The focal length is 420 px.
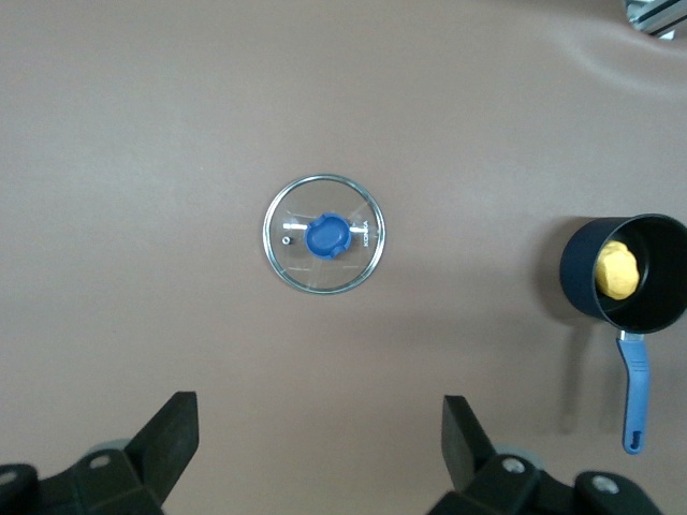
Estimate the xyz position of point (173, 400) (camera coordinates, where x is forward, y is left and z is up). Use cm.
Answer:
(14.0, 5.9, -4.7)

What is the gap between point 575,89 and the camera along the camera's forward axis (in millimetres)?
624

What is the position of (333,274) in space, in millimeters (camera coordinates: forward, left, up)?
(607, 20, -17)

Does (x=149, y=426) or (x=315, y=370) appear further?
(x=315, y=370)

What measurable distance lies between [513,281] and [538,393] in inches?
7.48

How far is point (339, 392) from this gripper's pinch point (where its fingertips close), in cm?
48.0

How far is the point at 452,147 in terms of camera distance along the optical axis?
2.001ft

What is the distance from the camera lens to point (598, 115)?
0.63m

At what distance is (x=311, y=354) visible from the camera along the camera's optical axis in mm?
614

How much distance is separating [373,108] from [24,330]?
1.869 ft

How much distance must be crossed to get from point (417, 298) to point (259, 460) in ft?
1.11

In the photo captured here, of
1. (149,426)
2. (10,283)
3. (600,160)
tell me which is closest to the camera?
(149,426)

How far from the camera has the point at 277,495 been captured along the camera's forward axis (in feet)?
2.06

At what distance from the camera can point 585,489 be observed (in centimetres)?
9.5

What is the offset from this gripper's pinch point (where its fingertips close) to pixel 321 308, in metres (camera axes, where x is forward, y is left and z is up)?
(0.445, 0.027, -0.005)

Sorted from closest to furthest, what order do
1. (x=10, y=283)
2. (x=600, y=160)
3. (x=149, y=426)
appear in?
(x=149, y=426) → (x=10, y=283) → (x=600, y=160)

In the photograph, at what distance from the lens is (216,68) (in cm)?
55.8

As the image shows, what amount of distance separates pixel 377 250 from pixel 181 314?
29.3cm

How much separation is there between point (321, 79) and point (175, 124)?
0.684 ft

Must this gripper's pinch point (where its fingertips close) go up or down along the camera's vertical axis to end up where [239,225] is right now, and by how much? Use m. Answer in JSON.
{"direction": "up", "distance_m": 0.113}

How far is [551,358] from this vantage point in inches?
26.15

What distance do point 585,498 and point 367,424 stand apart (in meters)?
0.58

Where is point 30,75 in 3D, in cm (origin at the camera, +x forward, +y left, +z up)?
(53.1, 40.6, 24.0)

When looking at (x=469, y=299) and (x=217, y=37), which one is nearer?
(x=217, y=37)

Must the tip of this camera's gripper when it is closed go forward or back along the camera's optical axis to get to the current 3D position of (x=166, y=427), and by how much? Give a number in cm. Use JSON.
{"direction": "back", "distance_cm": 3.9}

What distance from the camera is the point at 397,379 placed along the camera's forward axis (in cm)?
63.4

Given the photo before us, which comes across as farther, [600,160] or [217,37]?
[600,160]
